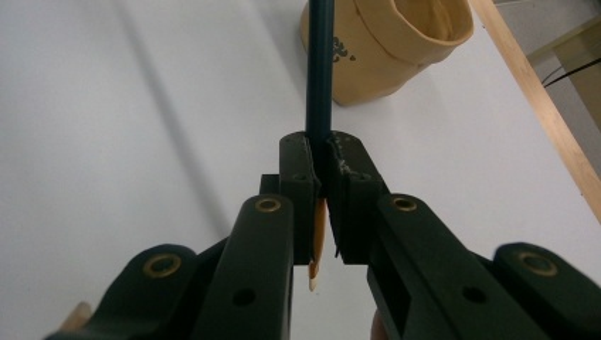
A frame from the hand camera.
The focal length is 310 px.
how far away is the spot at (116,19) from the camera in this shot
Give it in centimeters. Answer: It's roughly 16.8 centimeters from the lens.
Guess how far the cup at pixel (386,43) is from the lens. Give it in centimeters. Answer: The cup at pixel (386,43) sits about 15.9 centimeters away.
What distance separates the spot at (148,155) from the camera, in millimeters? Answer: About 155 millimeters from the camera.
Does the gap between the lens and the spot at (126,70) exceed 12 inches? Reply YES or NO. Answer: NO
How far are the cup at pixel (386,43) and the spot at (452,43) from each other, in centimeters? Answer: Roughly 3.4 centimeters in a straight line.
